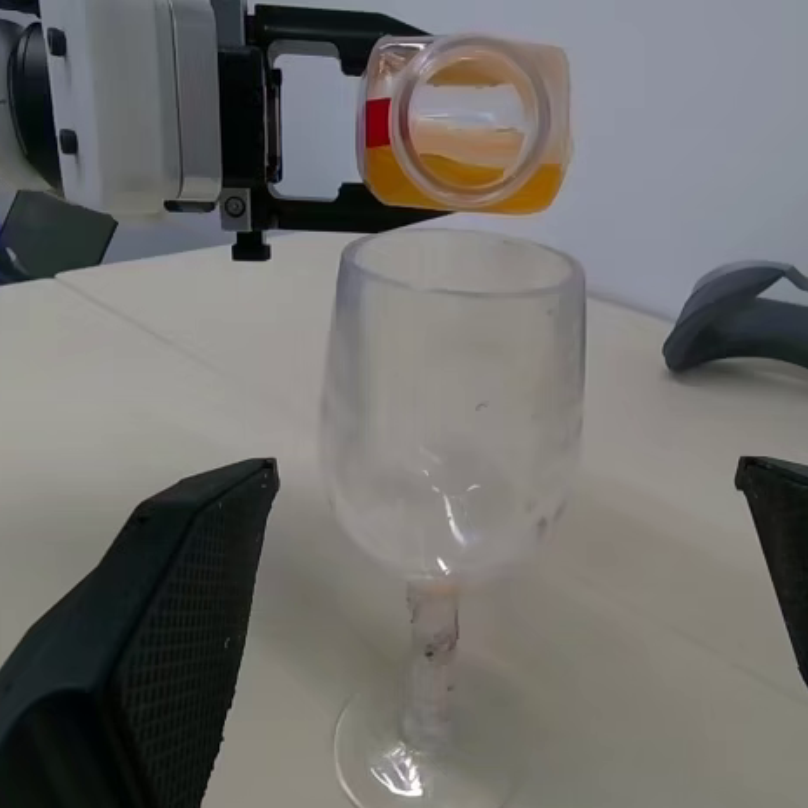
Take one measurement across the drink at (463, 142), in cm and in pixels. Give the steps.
Real size ≈ 3.9 cm
Edges: (460, 210), (470, 35)
Size in the image = sqrt((470 - 460)^2 + (210 - 35)^2) = 175 px
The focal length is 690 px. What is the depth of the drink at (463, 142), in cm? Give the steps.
Distance from the camera = focal length * real size / size in the image = 690 * 3.9 / 175 = 15.4 cm
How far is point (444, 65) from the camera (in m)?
0.156
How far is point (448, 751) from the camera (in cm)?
24.3
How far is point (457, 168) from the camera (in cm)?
16.4
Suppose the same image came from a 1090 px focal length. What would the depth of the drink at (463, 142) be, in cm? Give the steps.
Distance from the camera = focal length * real size / size in the image = 1090 * 3.9 / 175 = 24.3 cm
